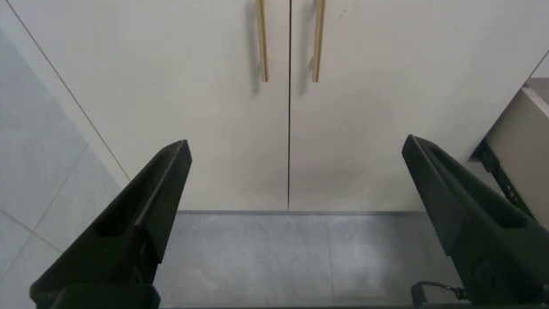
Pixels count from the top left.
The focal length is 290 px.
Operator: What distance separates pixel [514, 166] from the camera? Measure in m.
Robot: 0.531 m
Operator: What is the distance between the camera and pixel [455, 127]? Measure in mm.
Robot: 563 mm
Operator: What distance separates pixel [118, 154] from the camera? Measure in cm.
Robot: 60.5 cm
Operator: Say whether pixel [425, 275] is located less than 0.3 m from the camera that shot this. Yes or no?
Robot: no
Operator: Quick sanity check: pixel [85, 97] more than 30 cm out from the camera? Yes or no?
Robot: yes
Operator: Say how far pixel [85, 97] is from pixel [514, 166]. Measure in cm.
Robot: 78.4 cm
